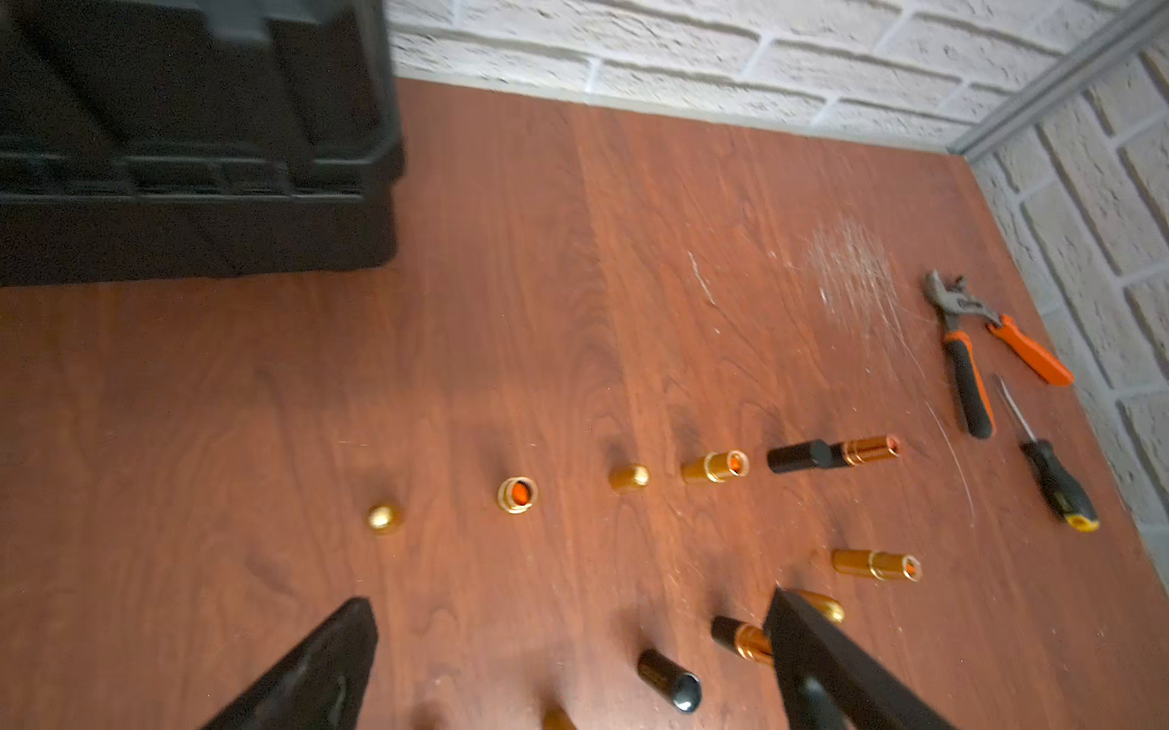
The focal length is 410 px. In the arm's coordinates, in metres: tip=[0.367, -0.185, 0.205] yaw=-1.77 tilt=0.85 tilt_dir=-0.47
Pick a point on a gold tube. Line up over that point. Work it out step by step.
Gold tube: pixel (886, 566)
Going straight down, the gripper lands at: (491, 559)
Gap right in the image ≈ 0.289 m
Gap up in the image ≈ -0.009 m
Image right, in the arm's axes = (cos(yaw), sin(yaw)) = (cos(-1.77), sin(-1.77)) = (-0.198, -0.980)
Image up, in the arm's axes = (-sin(yaw), cos(yaw)) = (0.980, -0.198)
Move = gap right * image right + gap up * image up = 0.289 * (-0.198, -0.980) + (-0.009) * (0.980, -0.198) = (-0.066, -0.281) m
New position = tip + move = (0.367, -0.185) + (-0.066, -0.281) = (0.301, -0.466) m
Distance to move = sqrt((-0.066)^2 + (-0.281)^2) = 0.289 m
Lined up before the move (within 0.02 m)? 0.289 >= 0.02, so no
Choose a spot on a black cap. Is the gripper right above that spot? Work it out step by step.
Black cap: pixel (810, 454)
Going straight down, the gripper lands at: (491, 559)
Gap right in the image ≈ 0.231 m
Gap up in the image ≈ 0.067 m
Image right, in the arm's axes = (cos(yaw), sin(yaw)) = (cos(-1.77), sin(-1.77)) = (-0.198, -0.980)
Image up, in the arm's axes = (-sin(yaw), cos(yaw)) = (0.980, -0.198)
Move = gap right * image right + gap up * image up = 0.231 * (-0.198, -0.980) + 0.067 * (0.980, -0.198) = (0.020, -0.240) m
New position = tip + move = (0.367, -0.185) + (0.020, -0.240) = (0.387, -0.425) m
Distance to move = sqrt(0.020^2 + (-0.240)^2) = 0.241 m
Lined up (within 0.02 m)? 0.241 >= 0.02, so no
